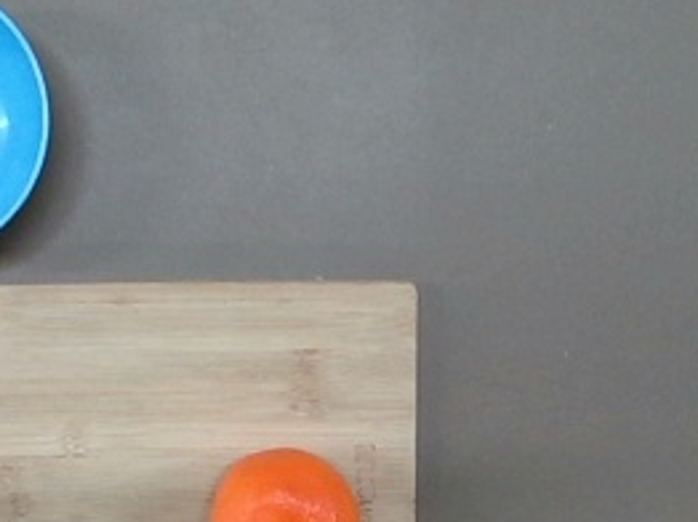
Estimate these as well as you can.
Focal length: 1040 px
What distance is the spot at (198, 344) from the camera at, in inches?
20.9
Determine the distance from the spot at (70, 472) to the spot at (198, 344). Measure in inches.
3.8
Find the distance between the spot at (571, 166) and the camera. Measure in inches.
22.2
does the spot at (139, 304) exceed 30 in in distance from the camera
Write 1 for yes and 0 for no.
0
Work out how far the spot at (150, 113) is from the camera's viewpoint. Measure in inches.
21.2
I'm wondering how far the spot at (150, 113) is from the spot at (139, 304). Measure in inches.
3.9
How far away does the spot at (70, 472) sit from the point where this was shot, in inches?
20.6
